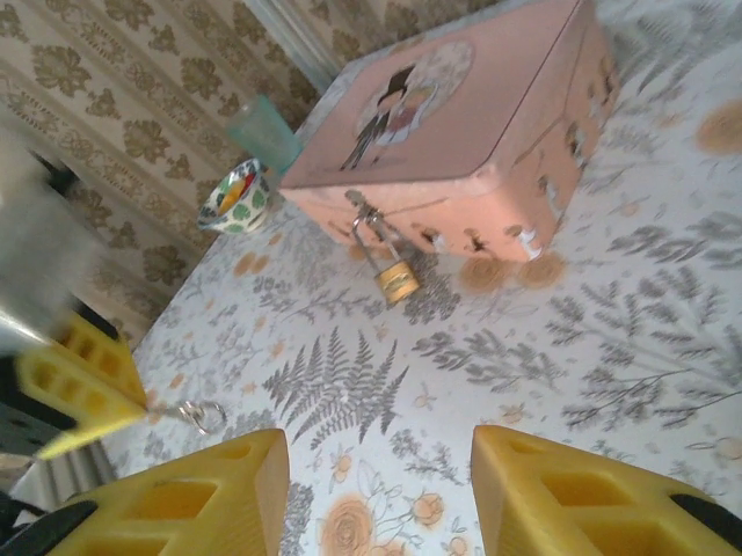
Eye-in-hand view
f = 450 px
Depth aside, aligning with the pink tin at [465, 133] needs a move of 6 cm to the right and 3 cm up.
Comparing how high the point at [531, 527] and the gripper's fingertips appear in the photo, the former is lower.
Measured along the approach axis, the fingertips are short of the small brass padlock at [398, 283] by 25 cm.
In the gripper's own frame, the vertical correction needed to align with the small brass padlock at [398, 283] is 8 cm down.
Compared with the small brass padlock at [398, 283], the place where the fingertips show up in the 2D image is lower.
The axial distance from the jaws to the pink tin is 23 cm.
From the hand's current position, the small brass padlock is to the right.
